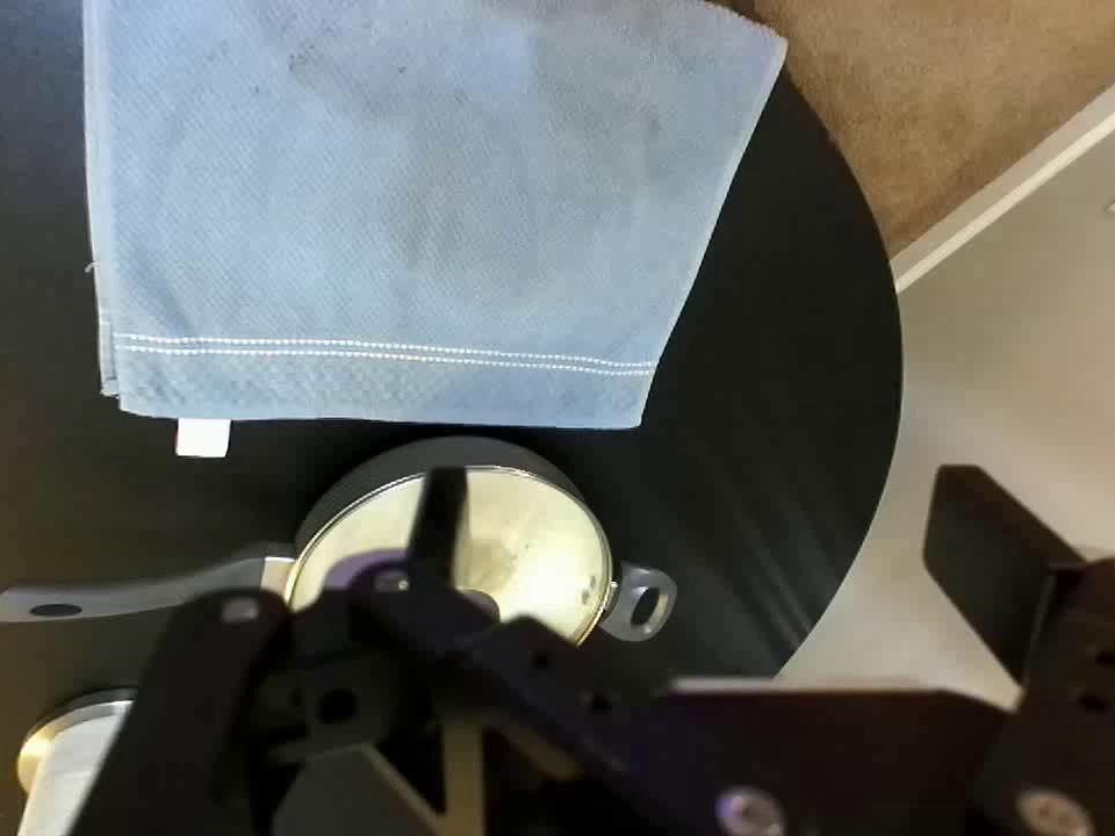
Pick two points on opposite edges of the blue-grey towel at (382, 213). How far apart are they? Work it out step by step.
Physical size ≈ 44.2 cm
Edge pixels: (90, 213), (717, 213)
Apparent size = 717 − 90 = 627 px
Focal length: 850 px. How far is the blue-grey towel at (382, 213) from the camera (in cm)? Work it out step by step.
Depth = focal length × physical size / apparent size = 850 × 44.2 / 627 = 59.9 cm
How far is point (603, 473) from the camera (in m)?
0.776
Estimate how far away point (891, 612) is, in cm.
138.1
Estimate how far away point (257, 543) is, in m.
0.719
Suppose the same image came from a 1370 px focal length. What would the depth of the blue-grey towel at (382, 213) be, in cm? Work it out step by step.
Depth = focal length × physical size / apparent size = 1370 × 44.2 / 627 = 96.6 cm
